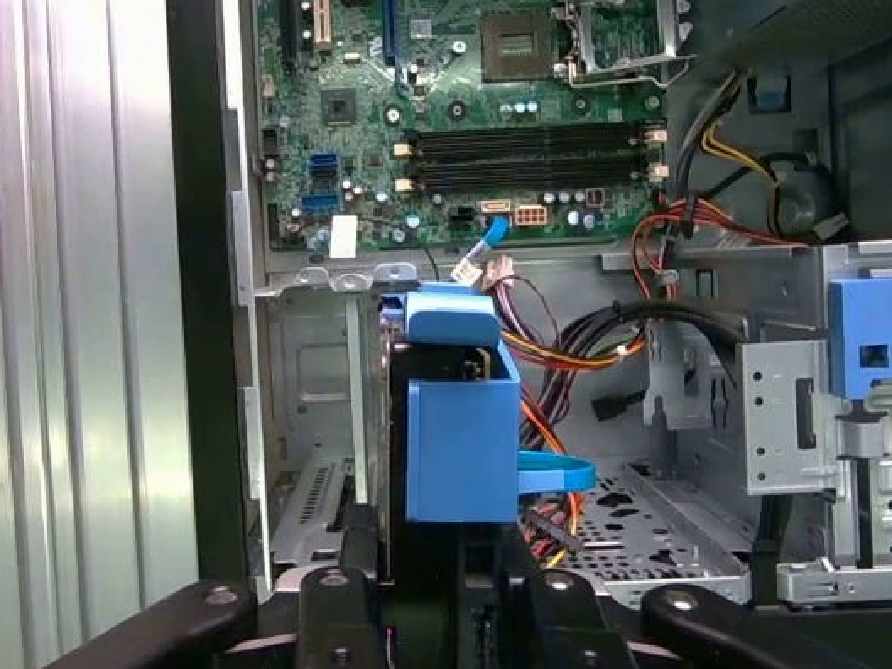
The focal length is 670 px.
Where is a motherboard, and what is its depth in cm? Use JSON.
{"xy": [470, 24], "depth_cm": 40.8}
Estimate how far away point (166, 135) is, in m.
0.431
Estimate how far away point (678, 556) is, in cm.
30.3
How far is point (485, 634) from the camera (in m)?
0.116
